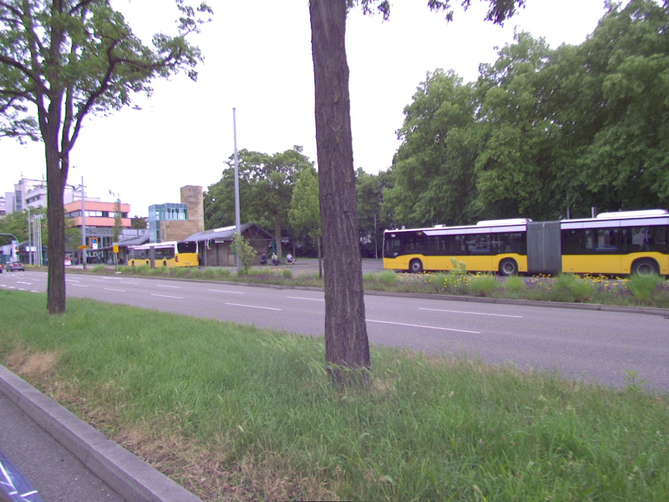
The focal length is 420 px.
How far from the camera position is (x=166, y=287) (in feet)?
79.2

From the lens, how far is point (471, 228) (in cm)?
2414

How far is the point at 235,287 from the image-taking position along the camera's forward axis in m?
23.9

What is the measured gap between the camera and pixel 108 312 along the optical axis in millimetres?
10577

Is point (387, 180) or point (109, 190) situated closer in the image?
point (109, 190)

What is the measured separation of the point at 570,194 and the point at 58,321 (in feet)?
84.0

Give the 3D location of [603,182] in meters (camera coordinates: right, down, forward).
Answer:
(13.73, -3.40, 21.63)

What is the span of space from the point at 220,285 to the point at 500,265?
16283 millimetres

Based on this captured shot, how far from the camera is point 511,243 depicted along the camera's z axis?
25.2m

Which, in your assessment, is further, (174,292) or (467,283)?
(174,292)

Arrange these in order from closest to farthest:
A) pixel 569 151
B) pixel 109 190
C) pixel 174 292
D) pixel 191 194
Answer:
pixel 174 292 → pixel 569 151 → pixel 109 190 → pixel 191 194

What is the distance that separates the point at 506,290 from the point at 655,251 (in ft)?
30.8

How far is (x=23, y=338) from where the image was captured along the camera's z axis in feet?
21.7

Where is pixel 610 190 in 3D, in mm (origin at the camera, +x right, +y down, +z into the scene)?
(15795, -3364, 24230)

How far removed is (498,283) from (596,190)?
37.1 feet

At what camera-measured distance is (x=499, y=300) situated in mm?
13978

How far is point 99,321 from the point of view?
857cm

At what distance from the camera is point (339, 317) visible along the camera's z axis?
419 inches

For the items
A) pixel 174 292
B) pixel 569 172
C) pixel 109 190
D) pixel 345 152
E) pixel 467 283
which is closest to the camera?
pixel 345 152

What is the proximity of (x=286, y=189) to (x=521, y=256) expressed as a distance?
26733 mm

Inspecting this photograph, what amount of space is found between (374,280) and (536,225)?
934cm

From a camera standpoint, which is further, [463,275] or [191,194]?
[191,194]

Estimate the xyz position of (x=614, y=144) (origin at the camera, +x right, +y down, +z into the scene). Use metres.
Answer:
(13.95, -5.14, 21.12)
